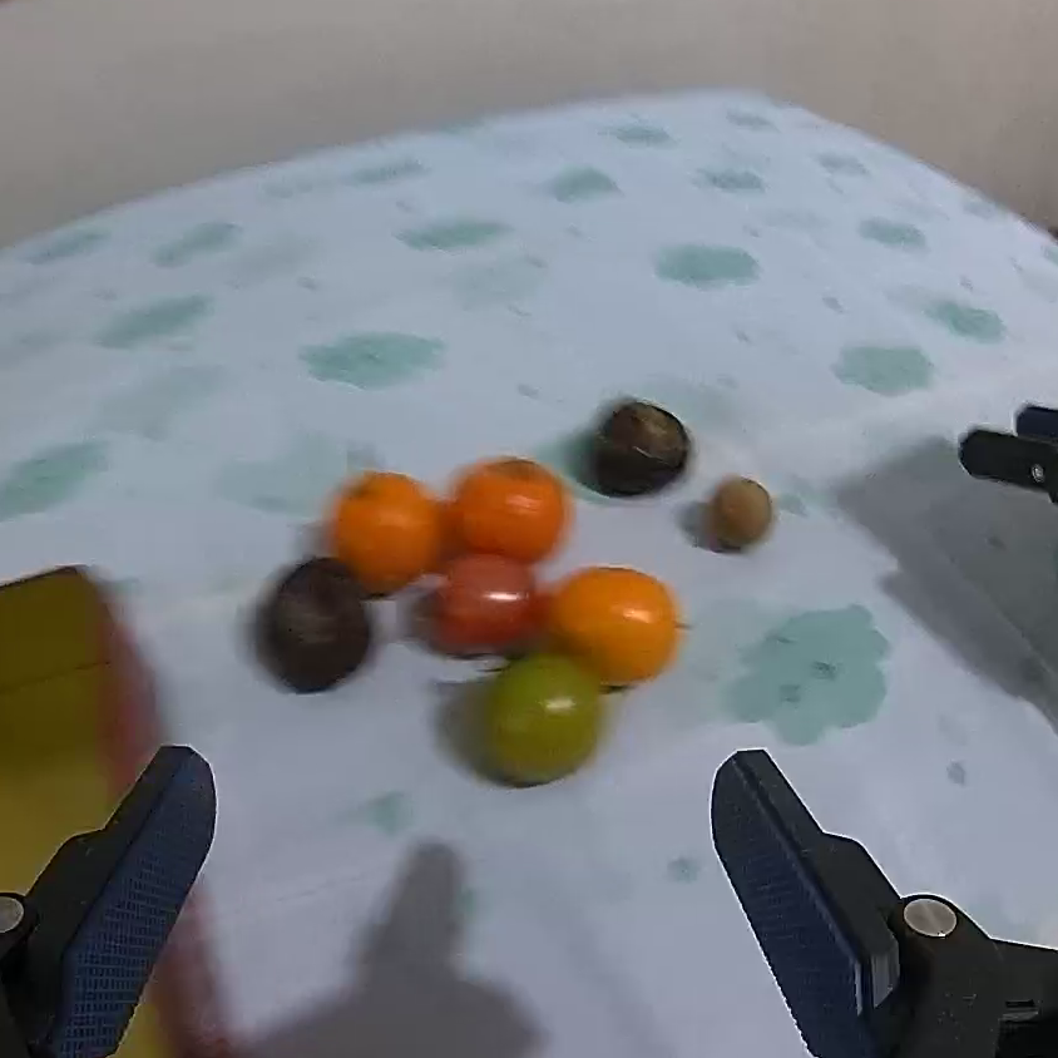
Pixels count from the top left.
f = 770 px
**Question:** If rows were numbered upward starting from the bottom edge, which of the green tomato at [543, 710] or the small brown fruit at [738, 512] would be in a higher-numbered row?
**Answer:** the small brown fruit

**Question:** If the image were rotated 180 degrees in its own plane, which side of the red tomato at [488, 602] would the dark fruit at [314, 637] be on, left or right?
**Answer:** right

**Question:** Starting above the small brown fruit at [738, 512], does the gripper need to move left in the image to reach the dark fruit at [314, 637]?
**Answer:** yes

**Question:** Tap the small brown fruit at [738, 512] on its right side, camera view. Does the small brown fruit at [738, 512] end up closer or farther, relative to the green tomato at [543, 710]?
**Answer:** closer

